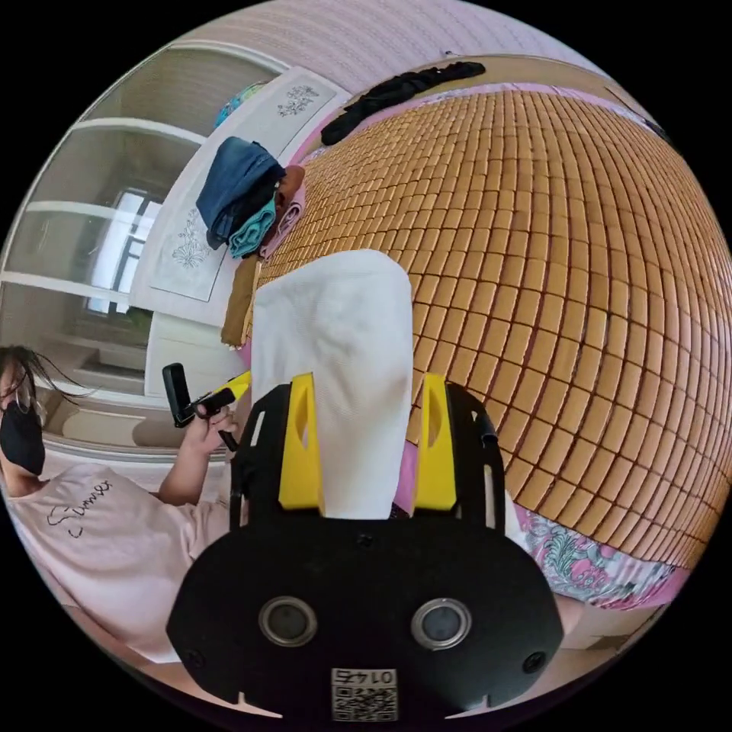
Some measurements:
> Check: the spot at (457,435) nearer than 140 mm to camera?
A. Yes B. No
A.
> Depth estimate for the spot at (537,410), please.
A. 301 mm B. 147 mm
B.
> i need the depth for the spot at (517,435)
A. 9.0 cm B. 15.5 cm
B.
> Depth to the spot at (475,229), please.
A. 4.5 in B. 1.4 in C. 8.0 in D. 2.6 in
C.
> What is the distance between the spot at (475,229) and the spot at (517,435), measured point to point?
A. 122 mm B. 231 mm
B.
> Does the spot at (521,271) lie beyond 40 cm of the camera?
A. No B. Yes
A.
